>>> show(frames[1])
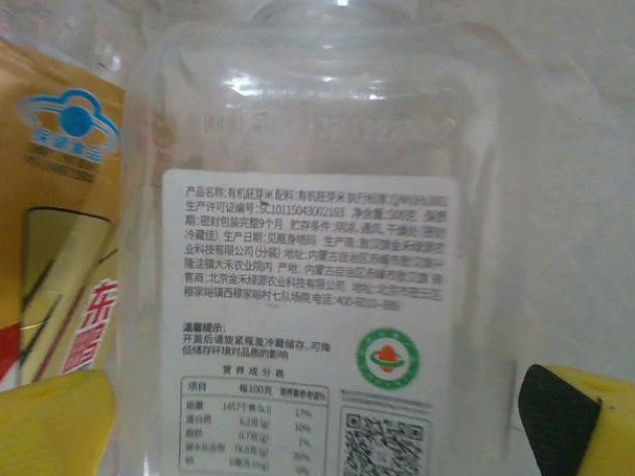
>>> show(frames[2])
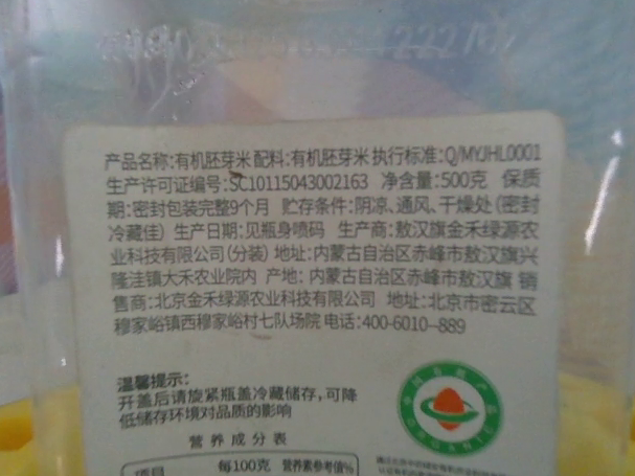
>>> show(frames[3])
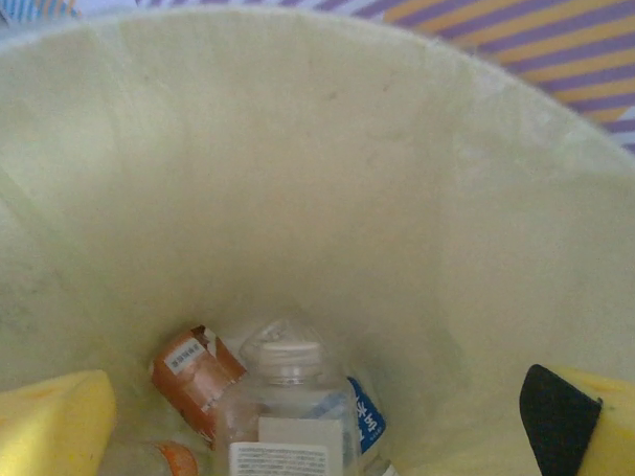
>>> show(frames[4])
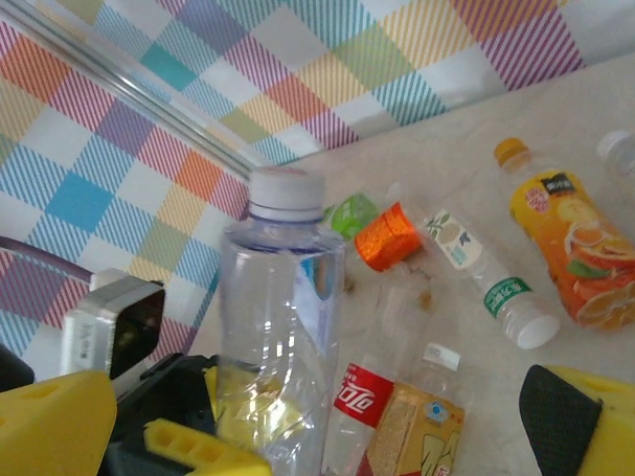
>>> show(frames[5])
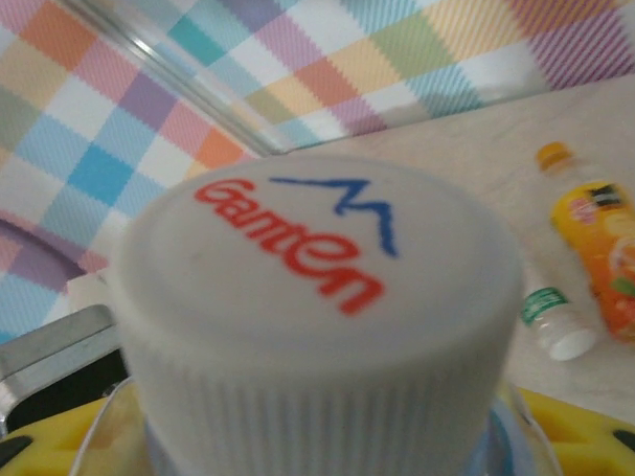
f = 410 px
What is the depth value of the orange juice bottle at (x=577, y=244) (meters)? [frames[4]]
0.310 m
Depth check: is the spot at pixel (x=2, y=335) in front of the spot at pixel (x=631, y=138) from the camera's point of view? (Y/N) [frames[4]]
N
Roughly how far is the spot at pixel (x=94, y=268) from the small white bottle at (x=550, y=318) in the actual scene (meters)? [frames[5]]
0.723 m
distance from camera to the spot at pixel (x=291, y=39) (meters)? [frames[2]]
0.071 m
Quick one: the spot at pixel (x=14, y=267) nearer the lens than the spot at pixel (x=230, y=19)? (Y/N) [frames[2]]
N
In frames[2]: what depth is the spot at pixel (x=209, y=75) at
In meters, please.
0.071 m
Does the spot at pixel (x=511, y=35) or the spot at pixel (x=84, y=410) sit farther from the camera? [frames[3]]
the spot at pixel (x=511, y=35)
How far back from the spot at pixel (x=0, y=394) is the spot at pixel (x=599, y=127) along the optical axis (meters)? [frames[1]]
0.047 m
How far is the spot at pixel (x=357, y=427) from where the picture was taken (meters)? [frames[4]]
0.386 m
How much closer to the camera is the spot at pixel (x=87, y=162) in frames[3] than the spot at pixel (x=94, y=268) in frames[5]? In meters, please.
0.584 m
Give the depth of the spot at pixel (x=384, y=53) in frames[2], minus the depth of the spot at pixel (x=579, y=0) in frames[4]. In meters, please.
-0.334 m
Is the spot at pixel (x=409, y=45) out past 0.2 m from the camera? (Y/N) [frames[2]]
N
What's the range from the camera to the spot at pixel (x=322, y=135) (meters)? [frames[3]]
0.164 m
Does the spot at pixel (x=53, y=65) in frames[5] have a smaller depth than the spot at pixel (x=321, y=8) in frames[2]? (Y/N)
N
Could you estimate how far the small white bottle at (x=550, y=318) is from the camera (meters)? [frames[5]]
0.334 m
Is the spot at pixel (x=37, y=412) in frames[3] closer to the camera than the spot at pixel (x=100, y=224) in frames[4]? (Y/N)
Y
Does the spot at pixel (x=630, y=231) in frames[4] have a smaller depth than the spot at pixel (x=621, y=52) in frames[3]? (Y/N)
N
